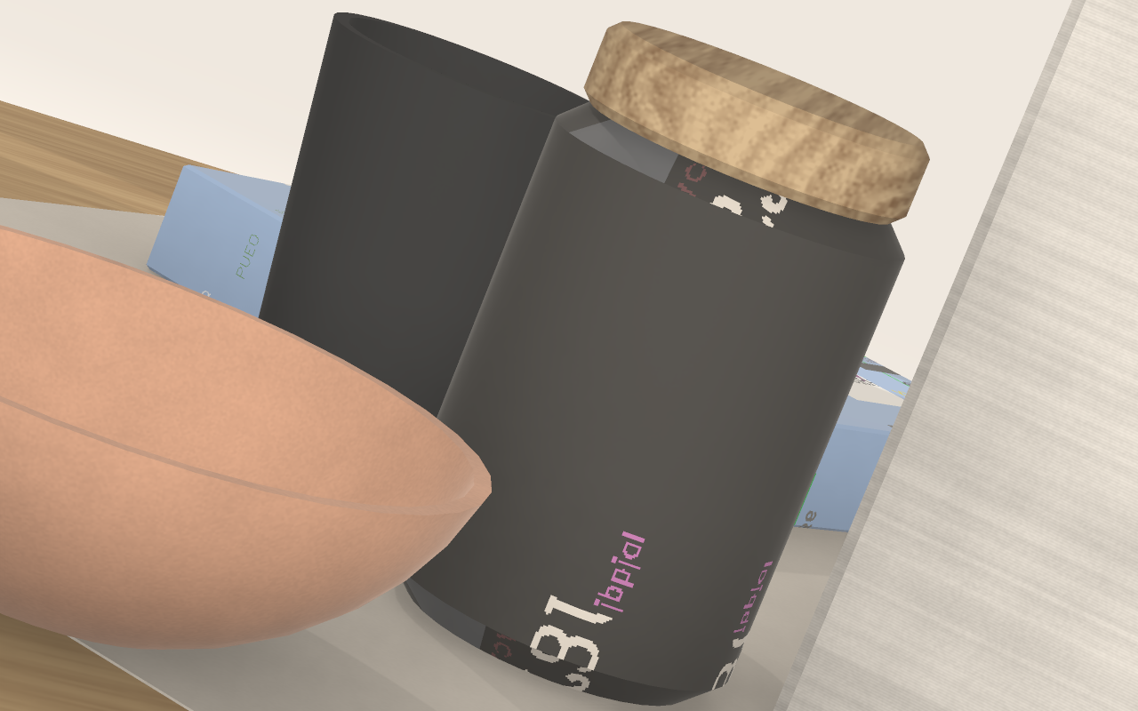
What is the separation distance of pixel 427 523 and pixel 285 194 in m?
0.308

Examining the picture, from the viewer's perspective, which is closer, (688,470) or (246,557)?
(246,557)

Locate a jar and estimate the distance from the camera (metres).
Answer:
(665,364), 0.604 metres

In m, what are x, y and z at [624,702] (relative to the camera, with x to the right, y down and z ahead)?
(0.010, 0.061, 0.626)

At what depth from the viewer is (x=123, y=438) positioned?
1.997 ft

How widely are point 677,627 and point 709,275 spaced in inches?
2.50

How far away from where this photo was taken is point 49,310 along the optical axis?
2.009 feet

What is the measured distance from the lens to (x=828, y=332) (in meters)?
0.612

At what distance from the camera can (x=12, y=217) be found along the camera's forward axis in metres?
0.821

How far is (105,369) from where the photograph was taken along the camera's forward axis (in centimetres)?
61.3

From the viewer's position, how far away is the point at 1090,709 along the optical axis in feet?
2.075

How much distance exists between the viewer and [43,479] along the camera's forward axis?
50.3cm

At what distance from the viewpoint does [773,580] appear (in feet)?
2.503

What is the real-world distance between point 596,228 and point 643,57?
0.031m

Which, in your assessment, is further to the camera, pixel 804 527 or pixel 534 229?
pixel 804 527

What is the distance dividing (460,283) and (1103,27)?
0.474ft

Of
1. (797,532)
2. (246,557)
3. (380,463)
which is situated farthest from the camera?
(797,532)

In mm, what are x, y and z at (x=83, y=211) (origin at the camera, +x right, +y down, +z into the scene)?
(-118, -35, 860)
